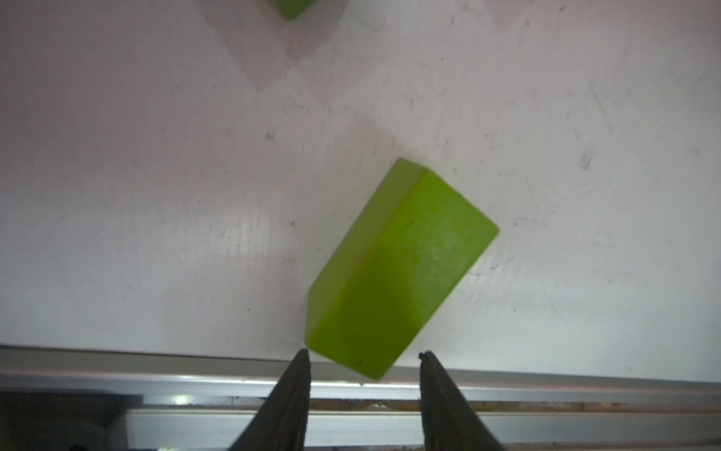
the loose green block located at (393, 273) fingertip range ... 42 mm
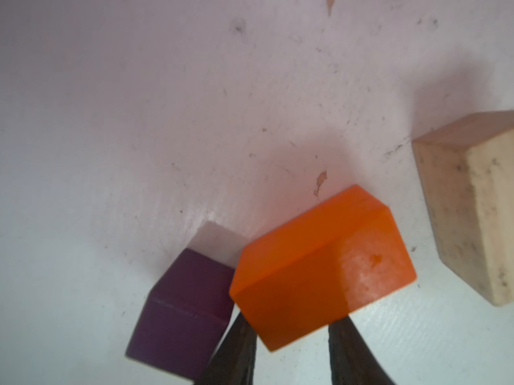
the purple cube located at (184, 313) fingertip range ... 43 mm
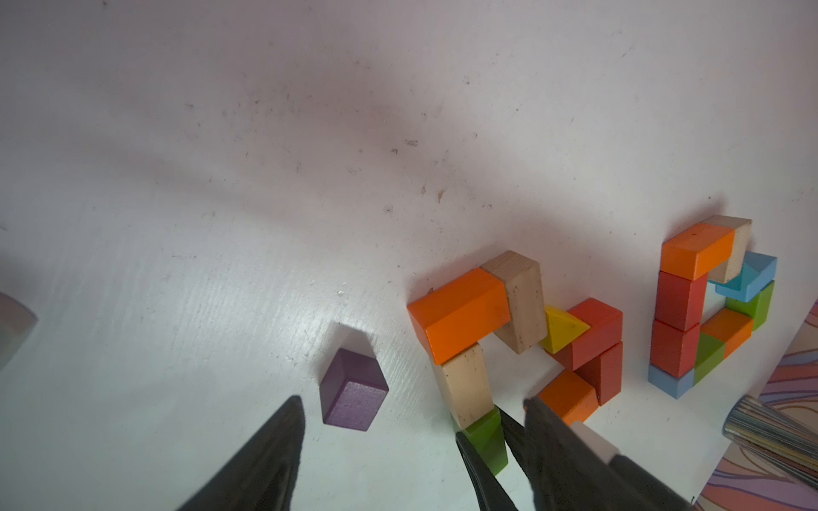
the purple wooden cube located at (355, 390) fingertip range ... 76 mm
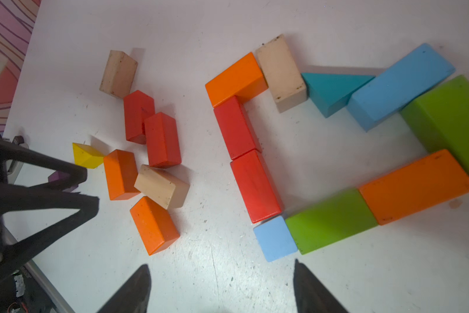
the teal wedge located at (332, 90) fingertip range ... 162 mm
